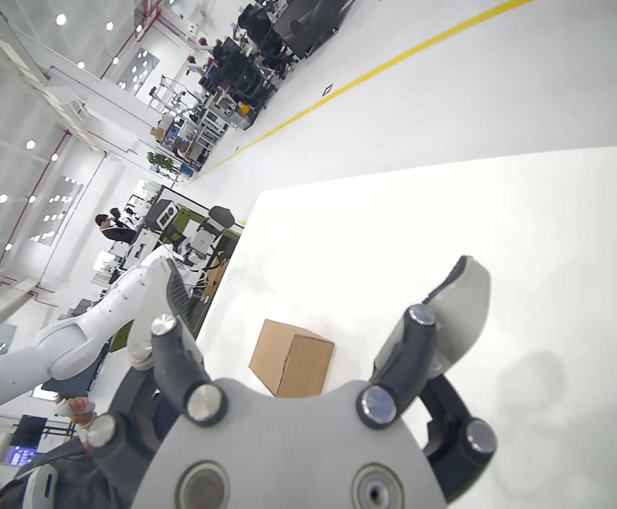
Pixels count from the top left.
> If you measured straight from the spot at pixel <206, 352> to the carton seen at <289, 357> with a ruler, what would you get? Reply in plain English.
The actual distance between the spot at pixel <206, 352> and the carton seen at <289, 357> is close to 45.4cm.
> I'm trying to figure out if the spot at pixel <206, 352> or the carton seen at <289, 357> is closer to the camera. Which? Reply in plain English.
Looking at the spot at pixel <206, 352> and the carton seen at <289, 357>, what sits nearer the lens is the carton seen at <289, 357>.
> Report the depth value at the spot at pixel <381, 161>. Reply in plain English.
The camera is separated from the spot at pixel <381, 161> by 135.2cm.
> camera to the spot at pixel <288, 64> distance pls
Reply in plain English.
The camera sees the spot at pixel <288, 64> at a depth of 349.8cm.
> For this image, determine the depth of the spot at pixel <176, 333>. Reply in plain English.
From the lens, the spot at pixel <176, 333> is about 7.4cm away.
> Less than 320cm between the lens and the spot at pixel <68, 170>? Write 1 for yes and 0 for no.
0
